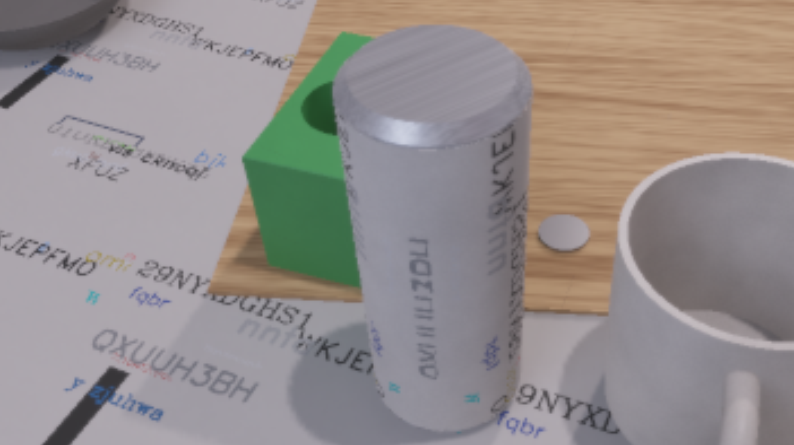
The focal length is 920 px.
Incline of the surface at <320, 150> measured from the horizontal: 0°
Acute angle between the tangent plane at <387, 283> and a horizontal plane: 90°
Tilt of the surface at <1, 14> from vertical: 90°
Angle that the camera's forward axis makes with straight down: 47°
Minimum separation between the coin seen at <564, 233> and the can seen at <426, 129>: 4.9 centimetres
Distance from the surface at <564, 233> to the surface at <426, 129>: 16.6 centimetres
